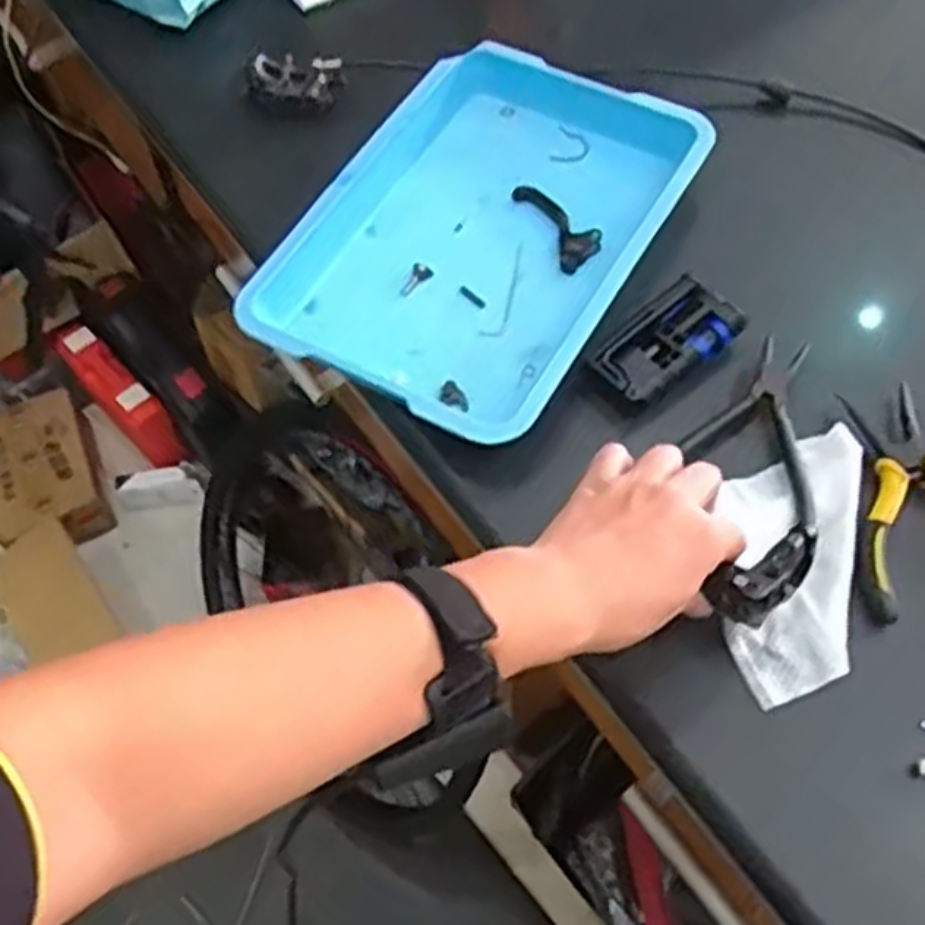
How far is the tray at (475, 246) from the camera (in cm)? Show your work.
Endpoints: (578, 74), (375, 390)
Actual size ~ 27.1 cm
Apparent size = sqrt((578 - 375)**2 + (390 - 74)**2) = 376 px
Focal length ~ 970 px
Depth = focal length * actual size / apparent size = 970 * 27.1 / 376 = 69.9 cm
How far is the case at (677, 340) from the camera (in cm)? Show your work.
Endpoints: (615, 392), (717, 294)
Actual size ~ 9.3 cm
Apparent size = sqrt((717 - 615)**2 + (392 - 294)**2) = 141 px
Depth = focal length * actual size / apparent size = 970 * 9.3 / 141 = 64.0 cm
